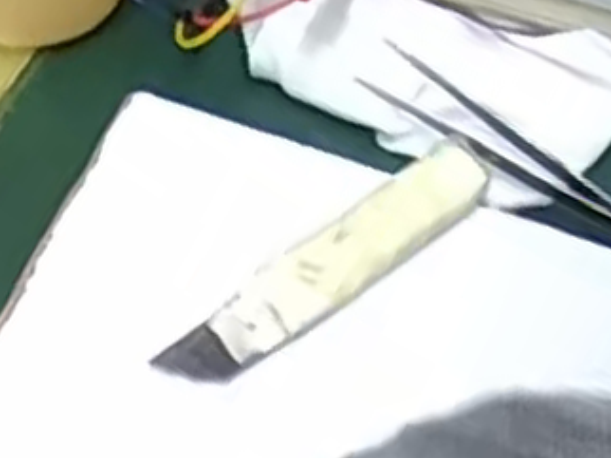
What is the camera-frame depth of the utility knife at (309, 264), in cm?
35.5
